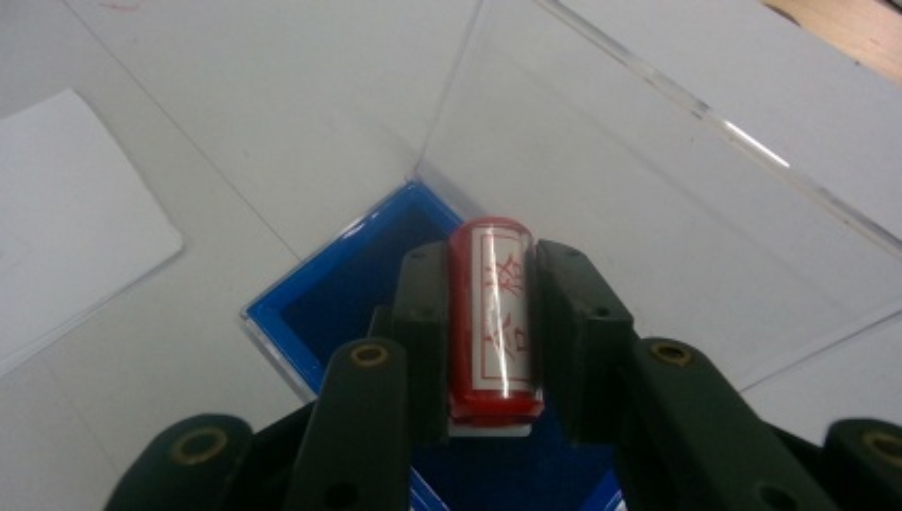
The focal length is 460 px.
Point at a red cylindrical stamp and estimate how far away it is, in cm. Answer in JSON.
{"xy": [496, 397], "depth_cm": 8.7}
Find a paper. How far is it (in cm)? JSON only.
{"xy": [88, 235], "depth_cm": 18.6}
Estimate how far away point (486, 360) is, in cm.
8.9
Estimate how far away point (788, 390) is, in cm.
18.1
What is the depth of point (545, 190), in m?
0.210
